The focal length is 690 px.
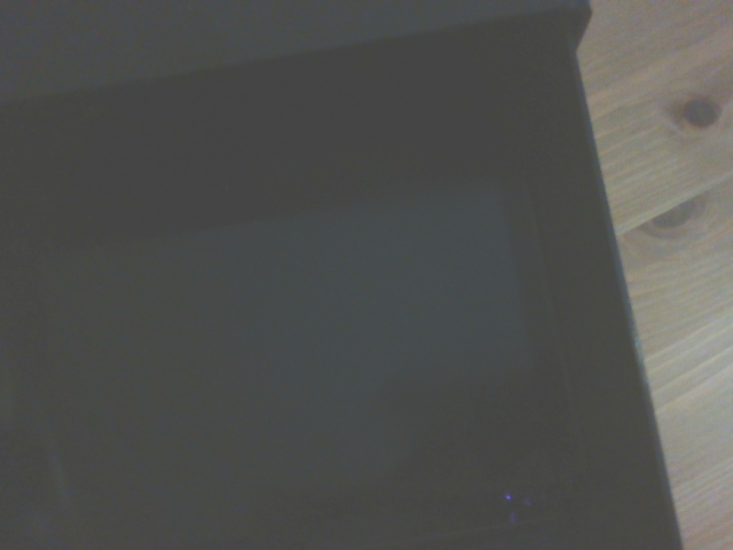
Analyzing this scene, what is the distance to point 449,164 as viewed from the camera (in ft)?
0.927

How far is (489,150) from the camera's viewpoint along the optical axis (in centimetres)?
28.3

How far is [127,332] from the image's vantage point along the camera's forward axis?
0.917 ft

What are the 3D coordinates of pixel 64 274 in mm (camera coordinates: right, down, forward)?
(-121, -4, 284)

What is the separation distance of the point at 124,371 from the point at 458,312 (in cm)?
13.5

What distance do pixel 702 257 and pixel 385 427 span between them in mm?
143

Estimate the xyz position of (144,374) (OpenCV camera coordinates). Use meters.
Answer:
(-0.087, 0.036, 0.277)

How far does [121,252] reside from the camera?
28.4 centimetres

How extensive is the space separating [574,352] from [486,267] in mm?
47

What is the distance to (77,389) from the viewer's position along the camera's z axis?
278mm

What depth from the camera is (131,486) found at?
271 millimetres

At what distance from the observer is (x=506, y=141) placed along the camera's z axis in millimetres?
281

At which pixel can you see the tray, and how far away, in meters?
(288, 344), 0.275 meters

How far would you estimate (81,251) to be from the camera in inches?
11.23
